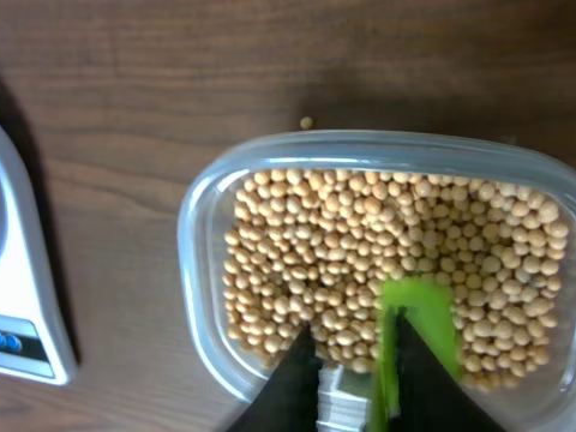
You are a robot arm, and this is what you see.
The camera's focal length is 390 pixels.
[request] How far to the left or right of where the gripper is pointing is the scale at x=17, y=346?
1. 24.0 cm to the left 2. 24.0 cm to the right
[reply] 1.
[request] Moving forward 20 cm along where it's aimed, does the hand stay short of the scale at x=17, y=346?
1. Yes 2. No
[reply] 2.
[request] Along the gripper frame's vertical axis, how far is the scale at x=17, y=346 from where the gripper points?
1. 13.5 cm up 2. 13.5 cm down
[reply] 2.
